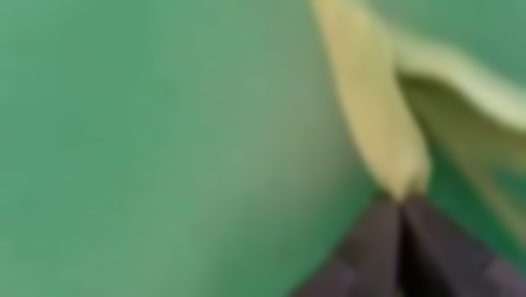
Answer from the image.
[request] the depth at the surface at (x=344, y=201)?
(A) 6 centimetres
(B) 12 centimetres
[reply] (B)
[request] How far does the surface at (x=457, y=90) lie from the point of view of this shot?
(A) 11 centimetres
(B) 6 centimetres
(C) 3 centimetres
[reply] (A)
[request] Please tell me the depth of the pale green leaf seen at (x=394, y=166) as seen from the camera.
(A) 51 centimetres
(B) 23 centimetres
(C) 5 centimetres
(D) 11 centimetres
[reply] (D)
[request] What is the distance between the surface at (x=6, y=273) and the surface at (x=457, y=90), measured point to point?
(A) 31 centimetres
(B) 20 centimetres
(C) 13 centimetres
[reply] (C)
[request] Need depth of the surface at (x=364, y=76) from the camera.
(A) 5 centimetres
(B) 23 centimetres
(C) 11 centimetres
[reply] (C)
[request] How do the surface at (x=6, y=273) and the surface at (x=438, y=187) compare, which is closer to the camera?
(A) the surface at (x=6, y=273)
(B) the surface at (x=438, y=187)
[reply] (B)
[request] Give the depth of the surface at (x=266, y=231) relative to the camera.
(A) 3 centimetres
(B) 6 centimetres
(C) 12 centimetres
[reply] (C)
